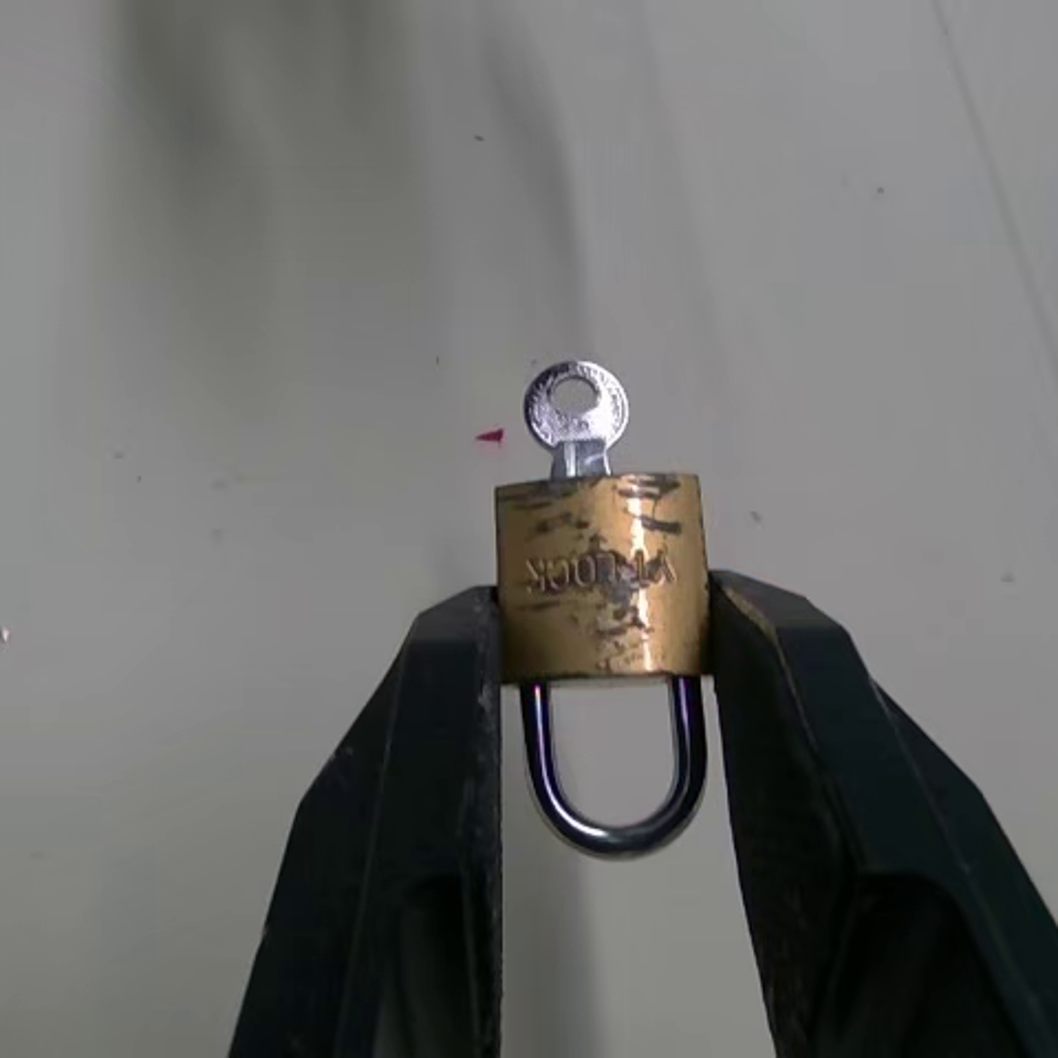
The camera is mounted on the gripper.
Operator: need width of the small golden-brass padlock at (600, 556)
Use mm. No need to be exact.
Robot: 23 mm
